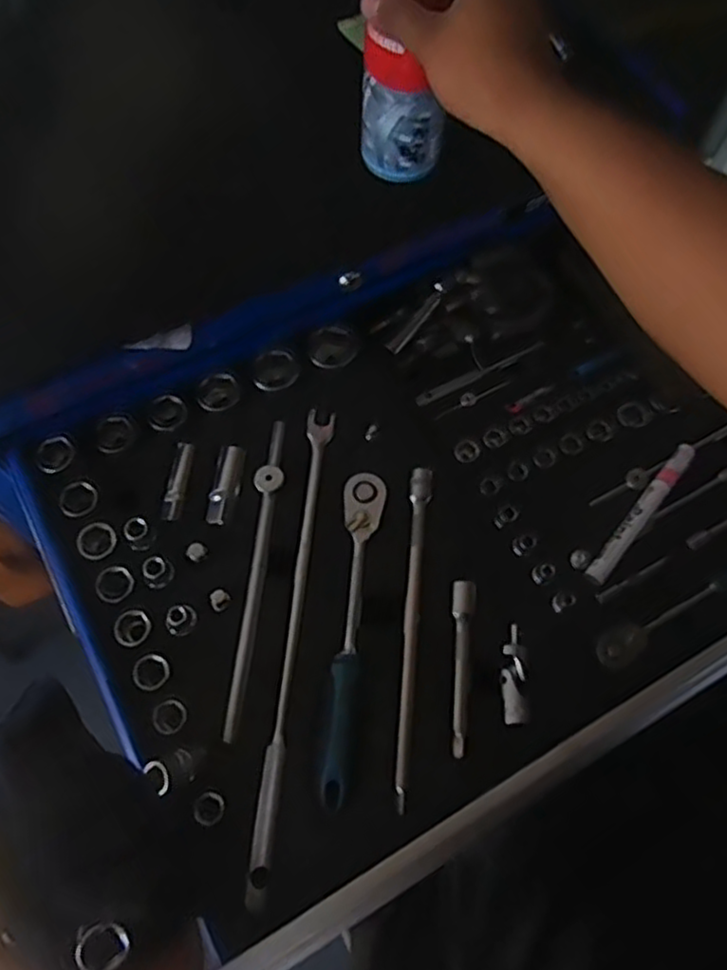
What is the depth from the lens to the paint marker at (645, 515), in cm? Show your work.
Opposite edges: (691, 445), (591, 583)
True size across the view: about 13.1 cm
Size in the image = sqrt((691 - 591)^2 + (583 - 445)^2) = 170 px
Focal length: about 690 px
Depth = focal length * true size / size in the image = 690 * 13.1 / 170 = 53.2 cm
